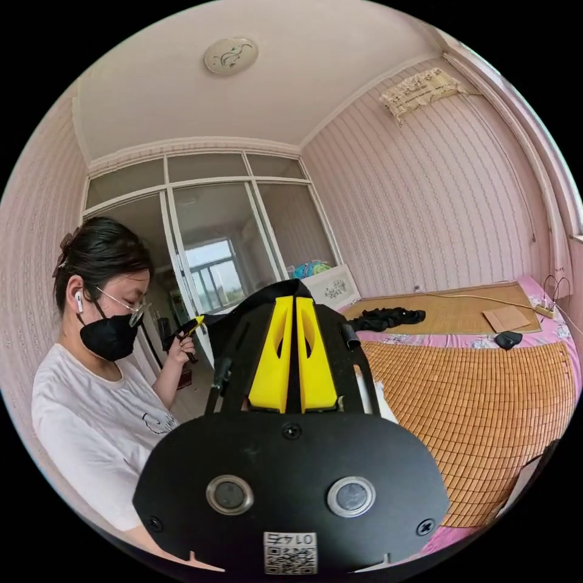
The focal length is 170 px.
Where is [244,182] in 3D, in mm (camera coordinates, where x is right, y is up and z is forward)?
(-540, 1280, 1641)

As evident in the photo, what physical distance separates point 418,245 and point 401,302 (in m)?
0.637

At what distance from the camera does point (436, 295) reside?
129.7cm

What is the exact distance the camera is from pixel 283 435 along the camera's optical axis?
0.137 ft

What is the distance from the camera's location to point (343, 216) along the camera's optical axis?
2.008 meters

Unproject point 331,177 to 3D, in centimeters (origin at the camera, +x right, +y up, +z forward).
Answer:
(51.2, 153.9, 188.2)

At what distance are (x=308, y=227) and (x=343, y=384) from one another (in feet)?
7.721

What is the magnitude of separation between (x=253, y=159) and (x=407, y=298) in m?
2.420

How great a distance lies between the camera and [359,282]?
86.67 inches

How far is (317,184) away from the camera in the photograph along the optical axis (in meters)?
2.074

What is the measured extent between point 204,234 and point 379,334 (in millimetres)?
1810

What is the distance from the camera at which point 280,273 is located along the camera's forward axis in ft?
6.013

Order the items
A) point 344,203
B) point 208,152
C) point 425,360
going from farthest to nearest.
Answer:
point 344,203
point 208,152
point 425,360

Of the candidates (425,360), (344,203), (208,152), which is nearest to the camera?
(425,360)

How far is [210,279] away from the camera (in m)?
1.532

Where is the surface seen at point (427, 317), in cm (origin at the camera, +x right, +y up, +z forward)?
(105.3, -17.1, 107.1)

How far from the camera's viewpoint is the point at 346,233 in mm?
2078

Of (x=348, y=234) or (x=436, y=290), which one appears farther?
(x=348, y=234)

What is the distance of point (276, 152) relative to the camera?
5.941 feet

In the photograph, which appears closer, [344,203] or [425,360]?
[425,360]

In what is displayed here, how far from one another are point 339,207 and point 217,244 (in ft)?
5.119

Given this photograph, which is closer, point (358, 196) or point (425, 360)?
point (425, 360)

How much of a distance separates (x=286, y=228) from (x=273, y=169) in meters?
0.832
